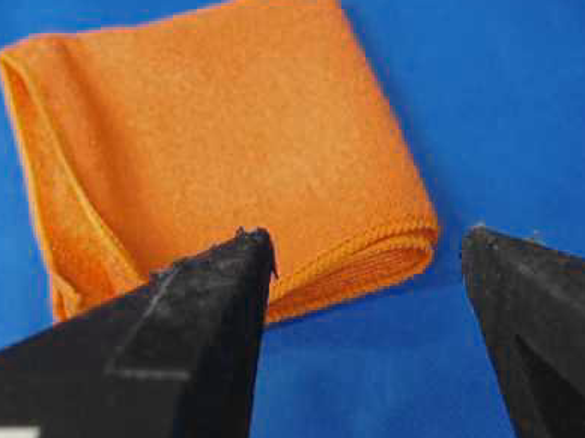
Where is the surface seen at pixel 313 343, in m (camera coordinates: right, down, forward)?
(0.007, 0.043, 0.339)

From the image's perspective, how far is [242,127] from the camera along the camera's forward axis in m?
0.382

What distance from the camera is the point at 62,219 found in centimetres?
35.9

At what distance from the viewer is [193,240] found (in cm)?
35.5

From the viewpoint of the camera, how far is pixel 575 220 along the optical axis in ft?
1.179

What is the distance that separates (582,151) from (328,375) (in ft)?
0.445

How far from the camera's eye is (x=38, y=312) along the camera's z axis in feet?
1.172

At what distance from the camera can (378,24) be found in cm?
43.0

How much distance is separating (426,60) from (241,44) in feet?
0.257

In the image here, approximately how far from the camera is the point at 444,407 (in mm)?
321

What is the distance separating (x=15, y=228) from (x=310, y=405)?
13.9cm

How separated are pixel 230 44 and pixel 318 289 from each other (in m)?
0.122

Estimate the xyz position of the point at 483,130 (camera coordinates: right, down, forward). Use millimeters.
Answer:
(76, -35, 389)

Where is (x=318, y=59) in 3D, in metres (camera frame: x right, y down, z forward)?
(0.010, -0.065, 0.398)

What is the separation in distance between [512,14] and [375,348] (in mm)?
175

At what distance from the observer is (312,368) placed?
333 millimetres

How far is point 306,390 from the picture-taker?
0.329 metres

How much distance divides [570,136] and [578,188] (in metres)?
0.026
